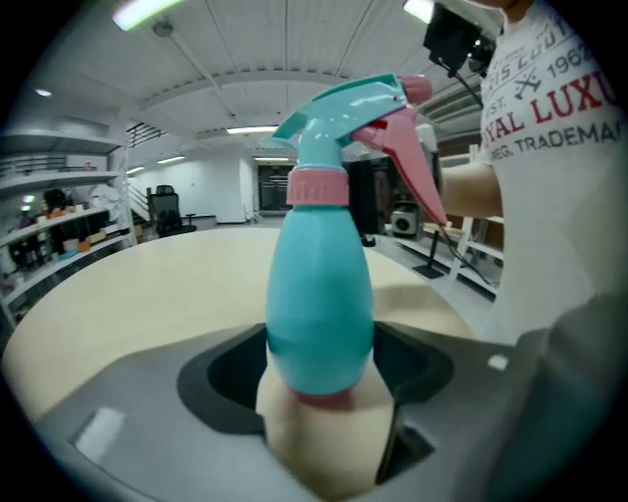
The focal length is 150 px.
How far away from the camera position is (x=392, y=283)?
285 millimetres

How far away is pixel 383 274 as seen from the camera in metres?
0.325

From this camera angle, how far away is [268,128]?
2588 millimetres

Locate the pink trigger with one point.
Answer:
(413, 166)

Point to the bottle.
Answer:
(319, 304)
